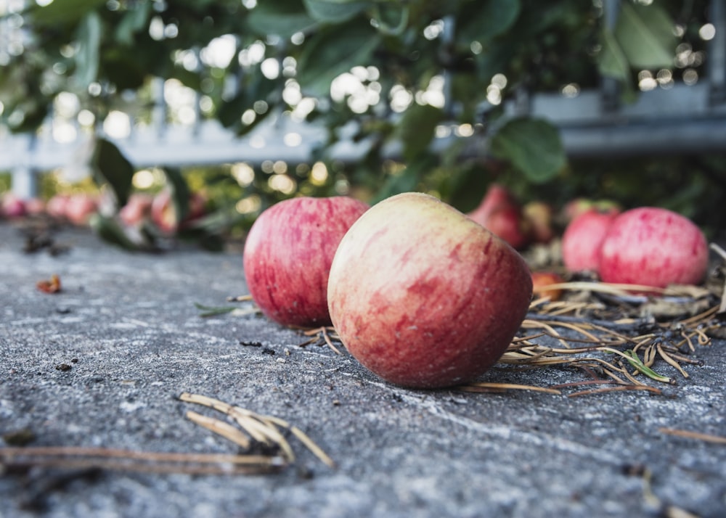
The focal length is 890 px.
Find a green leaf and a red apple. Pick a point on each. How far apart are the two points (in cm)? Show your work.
Green leaf: at (335, 54), depth ~ 55.0 cm
Red apple: at (426, 292), depth ~ 32.2 cm
Gap in the image plane ~ 14.5 cm
Depth gap = 55.0 - 32.2 = 22.8 cm
Straight-line distance = sqrt(gap in the image plane**2 + depth gap**2) = sqrt(14.5**2 + 22.8**2) = 27.0 cm
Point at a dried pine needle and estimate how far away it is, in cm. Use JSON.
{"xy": [260, 427], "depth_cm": 29.2}
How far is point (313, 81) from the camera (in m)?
0.55
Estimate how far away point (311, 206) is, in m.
0.43
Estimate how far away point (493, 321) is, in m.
0.33
